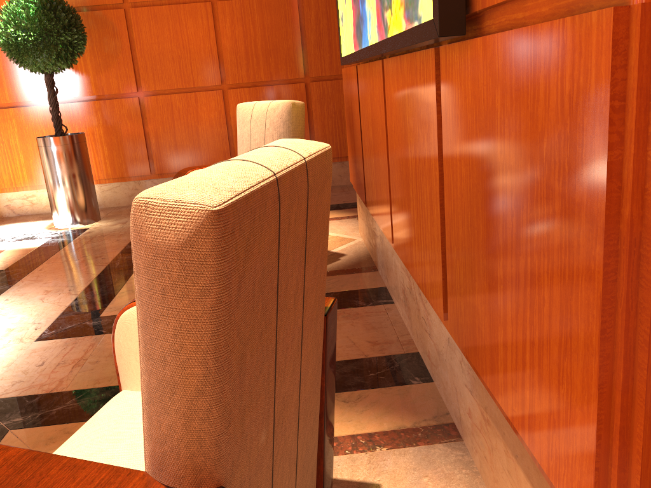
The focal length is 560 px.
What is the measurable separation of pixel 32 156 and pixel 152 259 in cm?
551

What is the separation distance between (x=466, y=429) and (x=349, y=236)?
2347 mm

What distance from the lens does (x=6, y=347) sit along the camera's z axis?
8.45ft

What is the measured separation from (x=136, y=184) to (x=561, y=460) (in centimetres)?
528

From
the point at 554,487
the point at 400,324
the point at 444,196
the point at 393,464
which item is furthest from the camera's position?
the point at 400,324

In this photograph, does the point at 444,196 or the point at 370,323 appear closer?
the point at 444,196

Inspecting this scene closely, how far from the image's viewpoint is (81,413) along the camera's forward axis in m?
1.98

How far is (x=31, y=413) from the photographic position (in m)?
2.01

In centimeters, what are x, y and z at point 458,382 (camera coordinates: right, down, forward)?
(39, 48, 166)

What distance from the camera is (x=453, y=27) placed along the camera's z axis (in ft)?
3.68

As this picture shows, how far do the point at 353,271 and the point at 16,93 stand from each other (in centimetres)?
399

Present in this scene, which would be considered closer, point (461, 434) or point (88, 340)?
point (461, 434)

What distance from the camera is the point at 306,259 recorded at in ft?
3.28

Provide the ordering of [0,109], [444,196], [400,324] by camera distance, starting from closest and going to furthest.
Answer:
[444,196], [400,324], [0,109]

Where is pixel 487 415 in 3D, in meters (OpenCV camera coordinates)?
(0.40, 0.48, 1.40)

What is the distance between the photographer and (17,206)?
5.58m

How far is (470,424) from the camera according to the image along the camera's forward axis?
5.17ft

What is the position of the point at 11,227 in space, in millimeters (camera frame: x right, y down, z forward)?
(-2857, 52, 5120)

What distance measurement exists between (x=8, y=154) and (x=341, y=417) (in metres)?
4.92

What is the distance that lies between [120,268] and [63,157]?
1.67 m

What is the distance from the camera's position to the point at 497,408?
1.32 metres

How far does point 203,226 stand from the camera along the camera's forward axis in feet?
2.08
